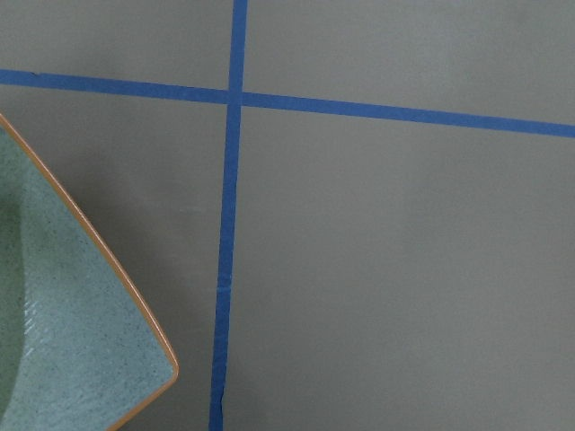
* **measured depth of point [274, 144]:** 12.0 inches
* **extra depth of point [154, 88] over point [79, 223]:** 2.5 inches
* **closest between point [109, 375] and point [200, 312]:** point [109, 375]
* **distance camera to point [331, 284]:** 12.2 inches
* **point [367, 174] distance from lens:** 12.4 inches
